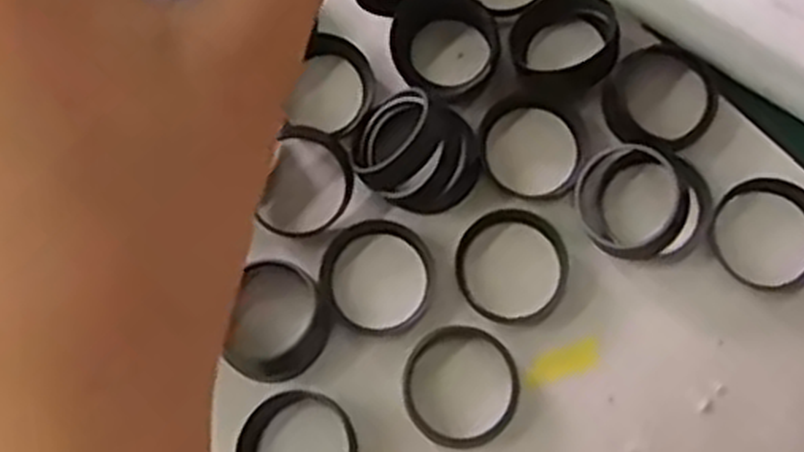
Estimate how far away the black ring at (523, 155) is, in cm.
38.4
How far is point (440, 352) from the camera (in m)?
0.351
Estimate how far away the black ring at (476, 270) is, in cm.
37.0
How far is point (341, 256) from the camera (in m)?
0.364
